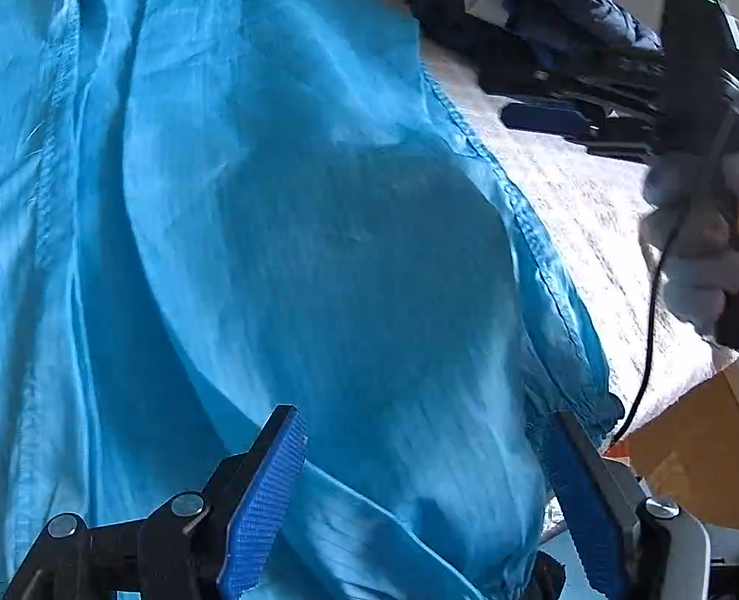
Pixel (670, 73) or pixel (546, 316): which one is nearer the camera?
Pixel (670, 73).

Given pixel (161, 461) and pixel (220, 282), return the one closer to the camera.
Pixel (161, 461) is in front.

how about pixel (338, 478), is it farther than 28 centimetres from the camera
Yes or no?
No.

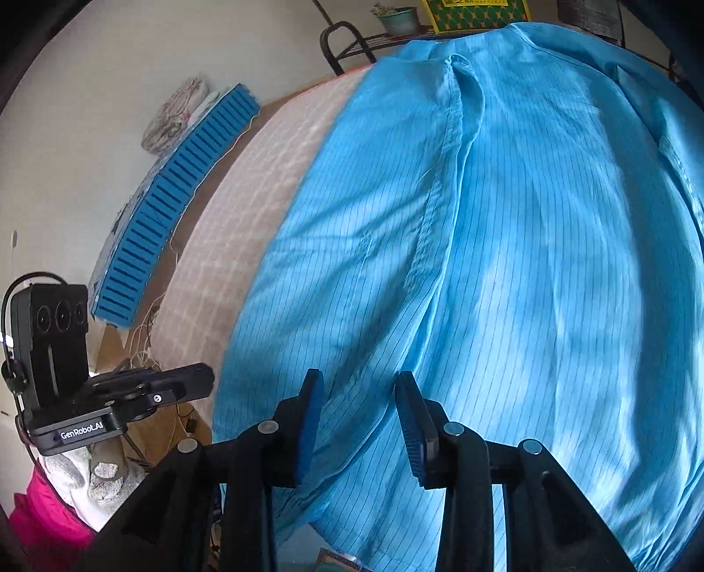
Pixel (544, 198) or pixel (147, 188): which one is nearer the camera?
Pixel (544, 198).

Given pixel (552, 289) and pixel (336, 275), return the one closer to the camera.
Pixel (552, 289) is in front.

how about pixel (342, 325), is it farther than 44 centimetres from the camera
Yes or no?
No.

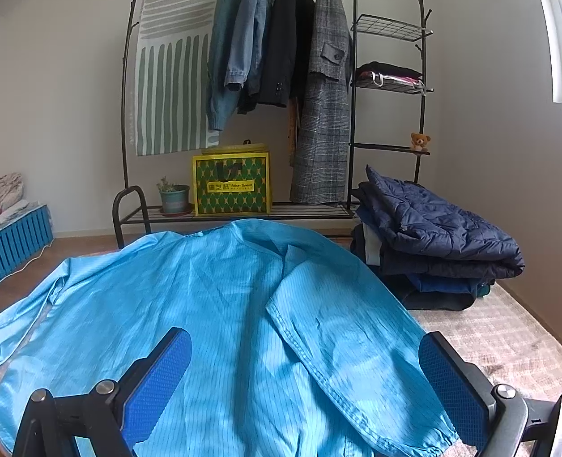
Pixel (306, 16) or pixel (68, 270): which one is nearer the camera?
Pixel (68, 270).

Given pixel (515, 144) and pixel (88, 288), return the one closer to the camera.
Pixel (88, 288) is in front.

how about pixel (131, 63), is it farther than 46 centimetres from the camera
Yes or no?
Yes.

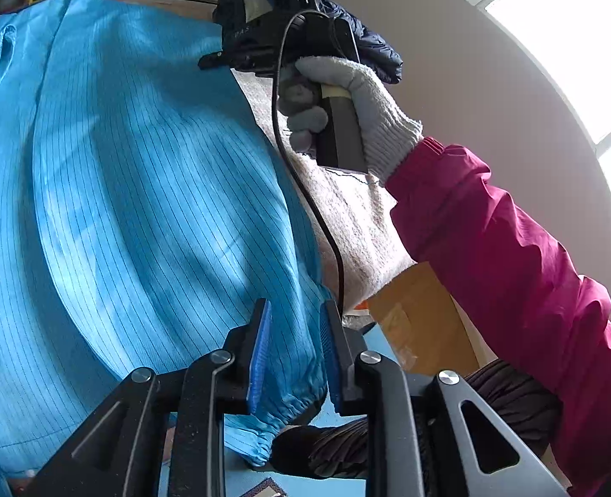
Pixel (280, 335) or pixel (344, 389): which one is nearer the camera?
Pixel (344, 389).

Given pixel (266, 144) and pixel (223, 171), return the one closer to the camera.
Pixel (223, 171) is in front.

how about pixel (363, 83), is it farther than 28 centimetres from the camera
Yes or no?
No.

